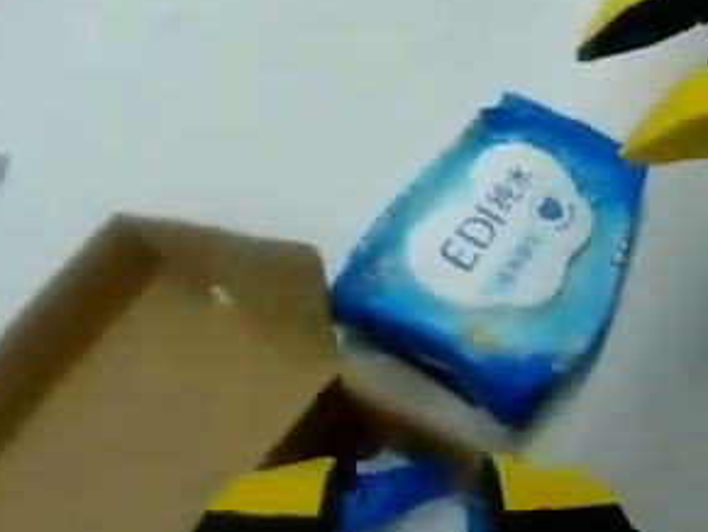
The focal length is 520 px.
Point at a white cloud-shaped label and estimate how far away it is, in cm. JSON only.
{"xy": [501, 242], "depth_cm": 24.4}
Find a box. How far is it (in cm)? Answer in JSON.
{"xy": [133, 364], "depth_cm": 20.6}
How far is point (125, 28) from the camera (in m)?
0.403
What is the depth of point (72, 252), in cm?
26.9
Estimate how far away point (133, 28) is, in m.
0.402
